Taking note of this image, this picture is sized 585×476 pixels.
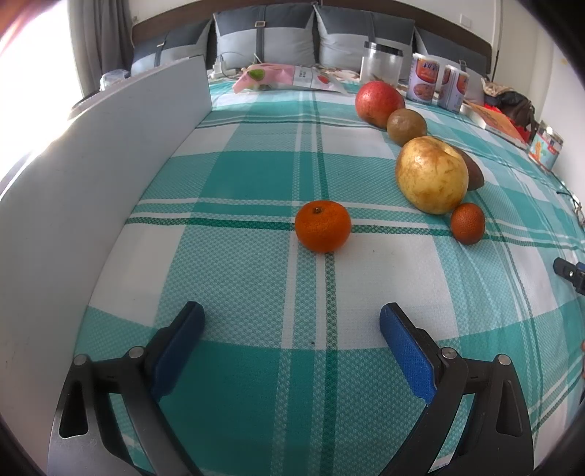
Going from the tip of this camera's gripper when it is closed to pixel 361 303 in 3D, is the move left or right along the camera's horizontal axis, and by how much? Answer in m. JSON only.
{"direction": "right", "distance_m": 0.040}

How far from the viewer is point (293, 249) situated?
0.139 metres

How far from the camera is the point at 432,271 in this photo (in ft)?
0.413

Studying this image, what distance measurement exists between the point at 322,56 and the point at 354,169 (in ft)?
3.897

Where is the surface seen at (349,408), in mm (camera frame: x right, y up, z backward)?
(28, -79, -82)

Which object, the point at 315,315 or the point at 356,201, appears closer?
the point at 315,315

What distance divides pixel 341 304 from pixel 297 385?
4.9 centimetres

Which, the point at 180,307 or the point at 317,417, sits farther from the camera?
the point at 180,307

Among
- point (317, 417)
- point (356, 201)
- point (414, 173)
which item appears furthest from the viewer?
point (356, 201)

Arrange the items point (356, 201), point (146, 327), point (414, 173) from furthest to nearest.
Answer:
point (356, 201) → point (414, 173) → point (146, 327)

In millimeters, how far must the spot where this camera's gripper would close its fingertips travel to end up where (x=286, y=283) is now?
13

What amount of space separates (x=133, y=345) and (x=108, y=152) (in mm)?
141

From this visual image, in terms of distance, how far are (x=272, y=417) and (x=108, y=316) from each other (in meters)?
0.119

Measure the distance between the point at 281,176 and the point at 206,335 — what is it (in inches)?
5.36

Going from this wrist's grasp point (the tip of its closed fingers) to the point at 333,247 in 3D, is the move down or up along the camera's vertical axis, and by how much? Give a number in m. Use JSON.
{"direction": "up", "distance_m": 0.031}

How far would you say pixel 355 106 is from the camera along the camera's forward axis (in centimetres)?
25.4

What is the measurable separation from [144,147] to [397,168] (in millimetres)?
227

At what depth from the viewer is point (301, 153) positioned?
0.681 feet

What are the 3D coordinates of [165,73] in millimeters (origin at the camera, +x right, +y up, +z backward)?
(-134, 181, -164)

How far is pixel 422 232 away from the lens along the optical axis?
5.74 inches

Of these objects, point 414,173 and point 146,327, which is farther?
point 414,173

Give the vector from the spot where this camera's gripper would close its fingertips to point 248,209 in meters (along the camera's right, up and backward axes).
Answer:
(-0.030, 0.058, -0.031)

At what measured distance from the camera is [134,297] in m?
0.116

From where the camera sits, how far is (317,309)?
0.116 metres

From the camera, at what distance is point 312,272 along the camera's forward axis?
129 mm

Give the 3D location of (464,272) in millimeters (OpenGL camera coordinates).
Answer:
(124, -22, -123)

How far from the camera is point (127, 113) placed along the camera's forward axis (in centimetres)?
13.1
